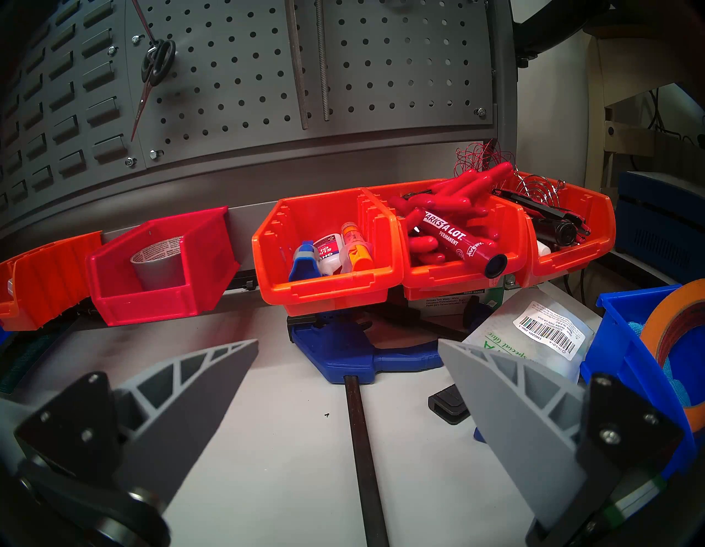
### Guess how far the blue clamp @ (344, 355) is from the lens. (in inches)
Around 10.2 inches.

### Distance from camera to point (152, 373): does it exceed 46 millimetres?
Yes.

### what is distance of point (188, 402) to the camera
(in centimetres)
Around 6.7 centimetres.

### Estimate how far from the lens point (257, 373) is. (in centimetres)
Around 28.0 centimetres.

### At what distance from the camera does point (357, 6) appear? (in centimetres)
Around 25.8 centimetres.

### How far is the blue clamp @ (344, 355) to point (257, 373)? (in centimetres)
Around 10.0 centimetres.

